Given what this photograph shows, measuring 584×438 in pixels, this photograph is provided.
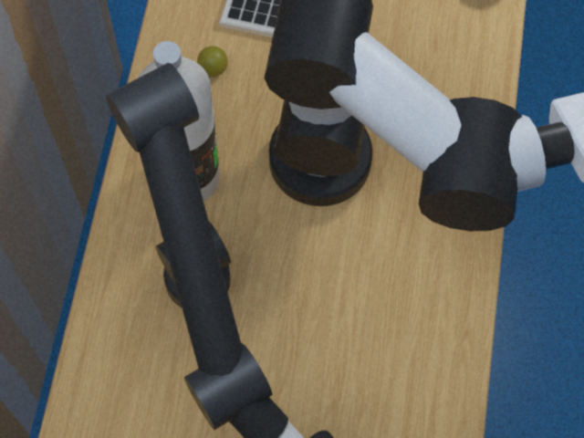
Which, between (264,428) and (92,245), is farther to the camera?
(92,245)

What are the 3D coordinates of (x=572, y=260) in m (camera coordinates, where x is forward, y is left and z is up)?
(2.417, -0.579, -0.086)

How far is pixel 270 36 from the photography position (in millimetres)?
1654

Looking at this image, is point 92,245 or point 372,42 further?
point 92,245

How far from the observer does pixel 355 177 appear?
1533 mm

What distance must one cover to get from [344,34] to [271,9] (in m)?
0.415

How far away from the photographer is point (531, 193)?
8.127ft

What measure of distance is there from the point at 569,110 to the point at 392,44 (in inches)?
15.84

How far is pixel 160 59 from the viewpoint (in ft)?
4.206

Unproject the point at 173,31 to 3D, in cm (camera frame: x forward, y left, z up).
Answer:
(166.1, 16.8, 26.6)

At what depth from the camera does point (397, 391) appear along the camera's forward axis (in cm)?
145.4

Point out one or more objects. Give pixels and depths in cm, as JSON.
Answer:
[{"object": "ball", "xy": [213, 60], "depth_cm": 159.6}]

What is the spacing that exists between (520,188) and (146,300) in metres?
0.504

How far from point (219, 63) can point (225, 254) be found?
0.320 metres

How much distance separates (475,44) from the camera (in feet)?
5.439

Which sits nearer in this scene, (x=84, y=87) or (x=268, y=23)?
(x=268, y=23)

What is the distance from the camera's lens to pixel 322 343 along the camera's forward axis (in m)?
1.479

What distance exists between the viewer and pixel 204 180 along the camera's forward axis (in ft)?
4.933
